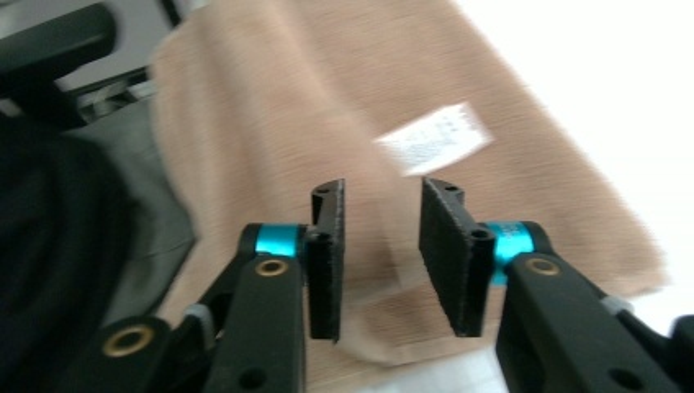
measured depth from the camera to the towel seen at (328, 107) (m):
0.20
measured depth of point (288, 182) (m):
0.17
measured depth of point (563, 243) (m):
0.16
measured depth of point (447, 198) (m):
0.09
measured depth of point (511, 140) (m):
0.19
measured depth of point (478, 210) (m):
0.18
